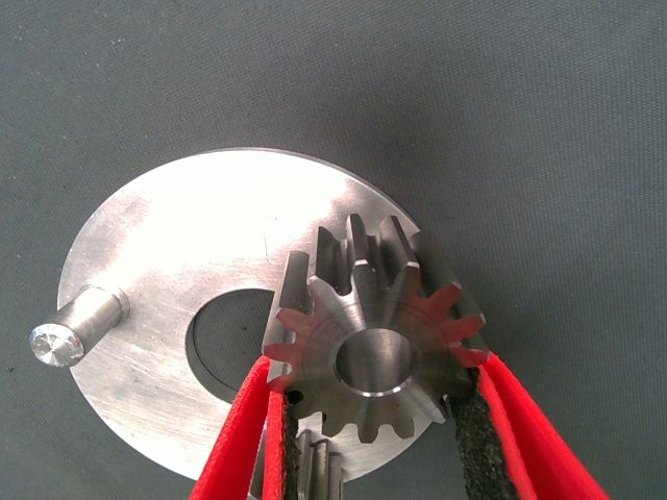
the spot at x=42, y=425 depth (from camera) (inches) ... 6.5
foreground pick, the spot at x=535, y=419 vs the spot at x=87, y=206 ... spot at x=535, y=419
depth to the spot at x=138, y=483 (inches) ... 6.9
